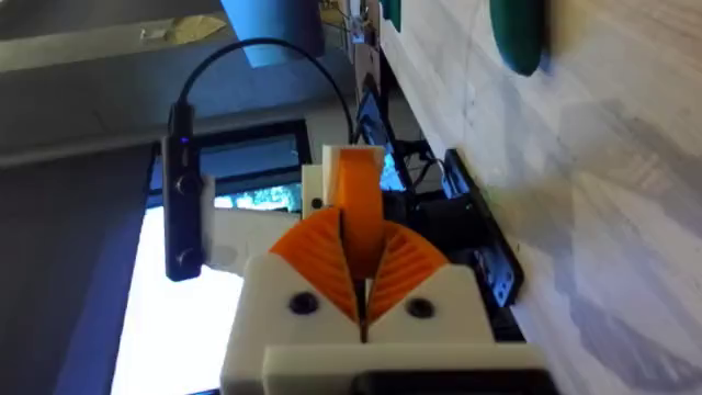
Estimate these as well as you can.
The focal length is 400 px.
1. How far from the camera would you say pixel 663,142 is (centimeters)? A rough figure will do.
Pixel 663,142 sits about 20 centimeters away.
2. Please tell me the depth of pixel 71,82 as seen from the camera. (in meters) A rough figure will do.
About 2.83 meters from the camera.
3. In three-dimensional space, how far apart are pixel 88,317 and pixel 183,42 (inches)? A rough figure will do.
76 inches
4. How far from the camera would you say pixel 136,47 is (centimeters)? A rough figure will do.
The depth is 271 centimeters.
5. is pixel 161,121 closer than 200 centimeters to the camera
No.
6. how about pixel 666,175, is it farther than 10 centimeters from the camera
Yes.
